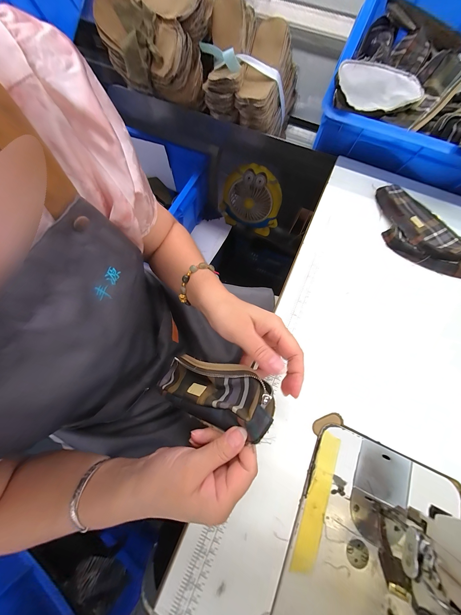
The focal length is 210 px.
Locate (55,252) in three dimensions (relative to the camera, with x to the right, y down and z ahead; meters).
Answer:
(-0.148, -0.047, 0.178)

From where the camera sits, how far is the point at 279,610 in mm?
216

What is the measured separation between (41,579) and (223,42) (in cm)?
111.5

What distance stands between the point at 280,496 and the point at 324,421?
104 millimetres

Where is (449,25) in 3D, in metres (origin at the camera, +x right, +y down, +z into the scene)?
(0.470, -0.603, 0.451)

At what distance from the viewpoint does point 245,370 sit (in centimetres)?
23.5

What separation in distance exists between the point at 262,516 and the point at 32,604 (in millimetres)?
469

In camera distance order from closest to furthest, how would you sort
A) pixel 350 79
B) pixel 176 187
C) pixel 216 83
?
pixel 350 79 < pixel 216 83 < pixel 176 187

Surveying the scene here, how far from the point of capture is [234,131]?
0.509 metres

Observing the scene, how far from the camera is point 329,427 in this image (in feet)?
0.916

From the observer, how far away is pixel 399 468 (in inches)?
10.48

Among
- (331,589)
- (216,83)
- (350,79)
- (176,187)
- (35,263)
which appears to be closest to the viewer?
(35,263)

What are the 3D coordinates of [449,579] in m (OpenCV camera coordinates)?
(0.156, 0.194, 0.150)

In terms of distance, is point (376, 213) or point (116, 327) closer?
point (116, 327)

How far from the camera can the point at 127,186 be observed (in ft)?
0.692

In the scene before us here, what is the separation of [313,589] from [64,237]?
1.403 ft

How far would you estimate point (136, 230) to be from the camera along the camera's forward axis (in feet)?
0.788

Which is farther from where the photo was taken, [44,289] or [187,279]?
[187,279]

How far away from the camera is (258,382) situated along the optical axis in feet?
0.733

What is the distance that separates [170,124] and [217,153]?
160 mm

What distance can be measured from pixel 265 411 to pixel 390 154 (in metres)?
0.545

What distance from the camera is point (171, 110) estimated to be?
55.5 centimetres

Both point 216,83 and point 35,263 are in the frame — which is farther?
point 216,83
